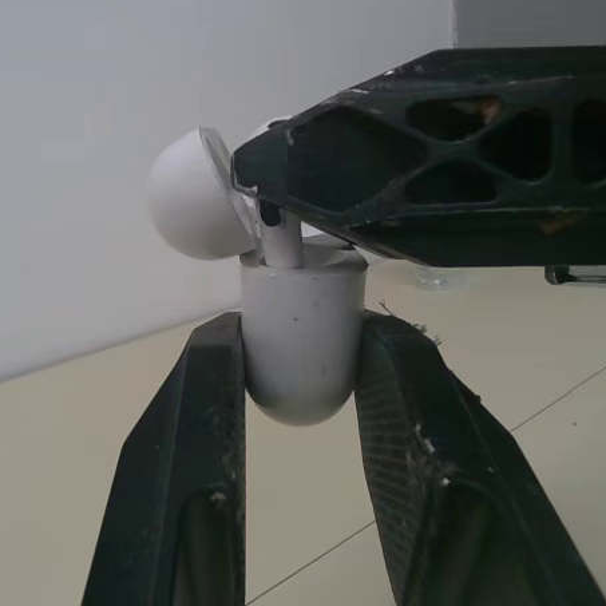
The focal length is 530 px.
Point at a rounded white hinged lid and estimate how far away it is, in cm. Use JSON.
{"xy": [193, 193], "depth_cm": 7.7}
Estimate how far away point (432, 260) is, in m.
0.071
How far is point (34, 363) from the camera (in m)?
0.597
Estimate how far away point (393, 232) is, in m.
0.070
